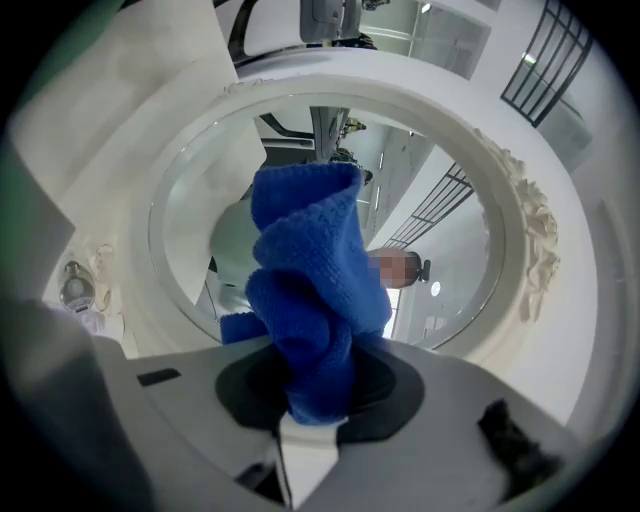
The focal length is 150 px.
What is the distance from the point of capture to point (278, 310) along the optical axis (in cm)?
6.9

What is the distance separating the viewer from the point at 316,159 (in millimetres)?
890

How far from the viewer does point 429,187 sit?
238.2cm

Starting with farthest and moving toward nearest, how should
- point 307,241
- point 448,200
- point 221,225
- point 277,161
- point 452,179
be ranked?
point 448,200 → point 452,179 → point 277,161 → point 221,225 → point 307,241

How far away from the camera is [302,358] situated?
0.066 metres

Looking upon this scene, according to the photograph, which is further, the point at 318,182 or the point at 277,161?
the point at 277,161

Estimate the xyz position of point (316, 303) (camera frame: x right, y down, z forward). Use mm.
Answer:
(-3, 24, 74)

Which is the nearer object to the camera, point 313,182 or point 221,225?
point 313,182

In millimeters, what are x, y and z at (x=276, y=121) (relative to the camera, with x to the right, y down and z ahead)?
(-257, -759, 662)

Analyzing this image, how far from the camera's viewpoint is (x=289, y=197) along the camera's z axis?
0.079 m

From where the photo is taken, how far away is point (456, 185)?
84.43 inches

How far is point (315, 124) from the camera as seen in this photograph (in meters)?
0.663

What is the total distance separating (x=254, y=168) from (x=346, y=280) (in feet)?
2.816

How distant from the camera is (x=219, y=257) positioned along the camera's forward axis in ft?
1.960

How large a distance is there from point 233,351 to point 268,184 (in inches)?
3.53

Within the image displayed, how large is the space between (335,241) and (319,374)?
6.6cm

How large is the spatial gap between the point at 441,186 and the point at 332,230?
3468mm
